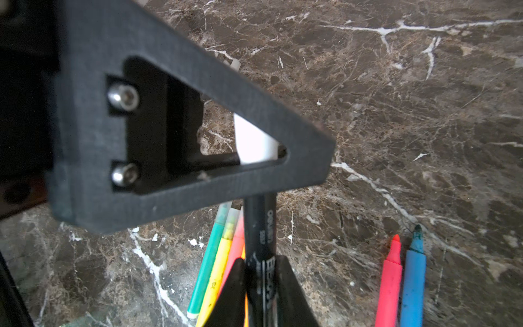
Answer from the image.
Relative to the gripper, where exactly is the blue pen at (x=414, y=290): left/right, above/below, ahead/behind?
A. 13.8 cm to the left / 8.1 cm up / 3.8 cm forward B. 13.8 cm to the left / 8.1 cm down / 3.8 cm forward C. 13.8 cm to the right / 8.1 cm down / 3.8 cm forward D. 13.8 cm to the right / 8.1 cm up / 3.8 cm forward
Answer:
C
To point the jaws dead-on at the red pen at (x=391, y=275), how much should they move horizontally and vertically in the gripper's own frame?
A. 12.1 cm to the right / 7.6 cm up B. 12.1 cm to the left / 7.6 cm up C. 12.1 cm to the right / 7.6 cm down D. 12.1 cm to the left / 7.6 cm down
Answer:
C
Would the gripper still be short of the red pen at (x=391, y=275) after advancing 1.9 cm in the direction it points?
A. No B. Yes
Answer:
B
